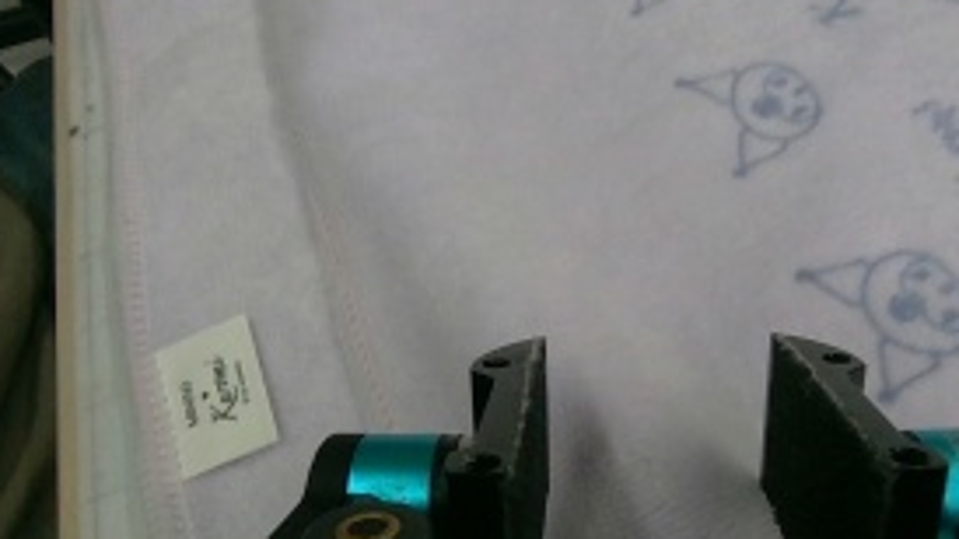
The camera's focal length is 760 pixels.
Q: How wide is the small white label from the gripper's point of view? Use centimetres. Roughly is fine. Tell me briefly.
A: The small white label: about 2 cm.
